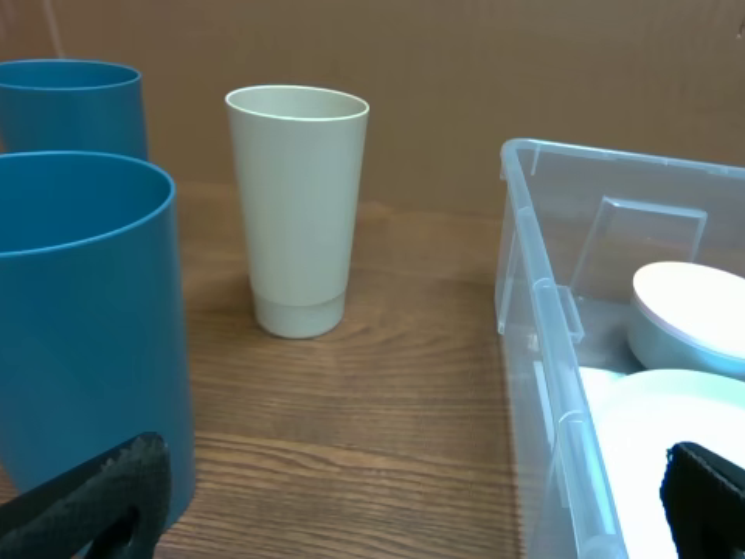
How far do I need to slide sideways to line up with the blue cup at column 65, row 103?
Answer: The off-center distance of the blue cup at column 65, row 103 from the gripper centerline is 8.1 inches to the left.
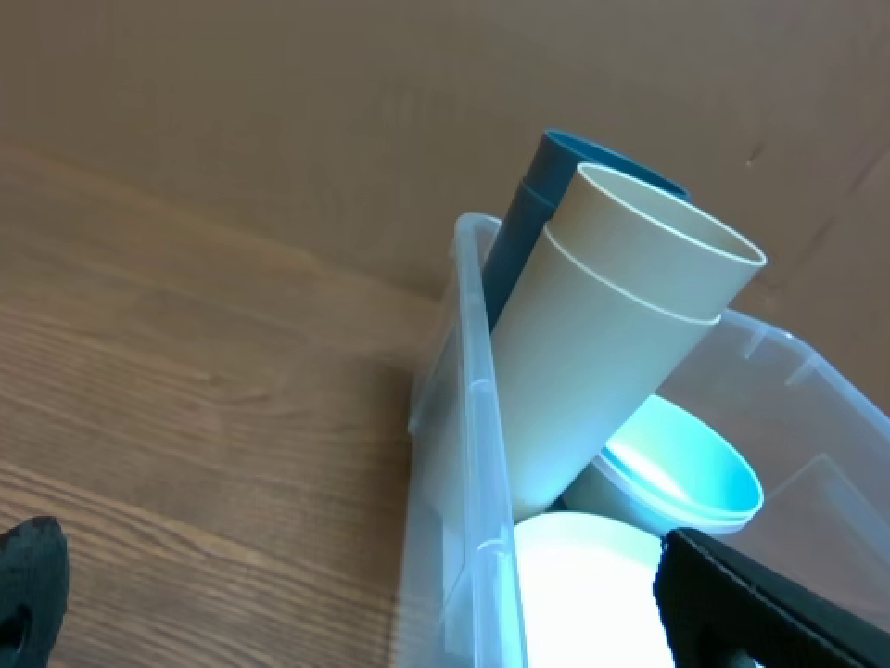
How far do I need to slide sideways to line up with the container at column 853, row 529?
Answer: The off-center distance of the container at column 853, row 529 from the gripper centerline is 11.3 inches to the right.
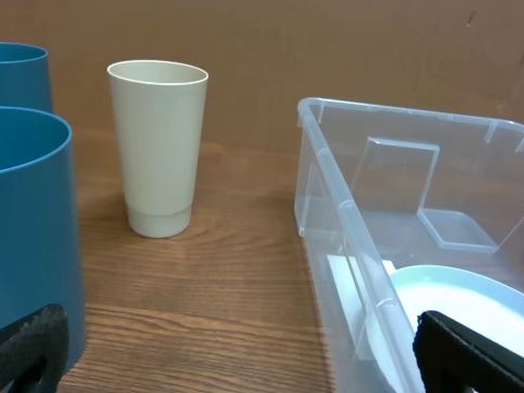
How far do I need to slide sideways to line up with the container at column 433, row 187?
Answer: The off-center distance of the container at column 433, row 187 from the gripper centerline is 9.5 inches to the right.
